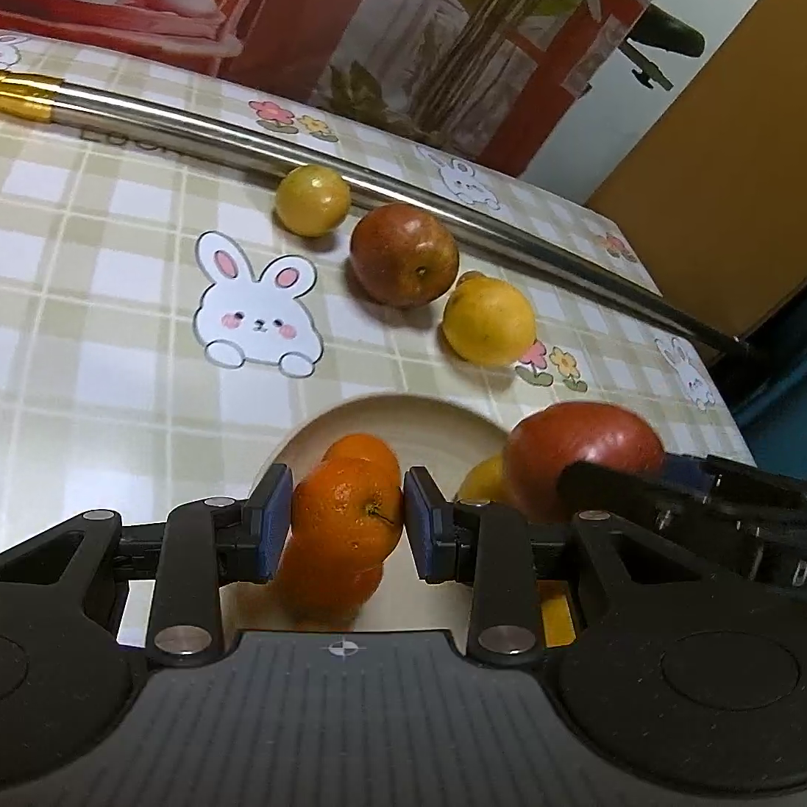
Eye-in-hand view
<question>If a point cloud filter discards everything beyond a cutoff distance, which of the small yellow fruit near <311, 201> or the reddish-brown round fruit near <602, 433> could survive while the other is cut?</question>
<answer>The reddish-brown round fruit</answer>
<question>If you stuck a marker halfway between the small yellow fruit near <311, 201> and the reddish-brown round fruit near <602, 433>, which side of the marker would the reddish-brown round fruit near <602, 433> be on, left or right?</question>
<answer>Right</answer>
<question>If I'm facing the camera, should I look to my left or right of the small yellow fruit near <311, 201> to find the reddish-brown round fruit near <602, 433>?</question>
<answer>Left</answer>
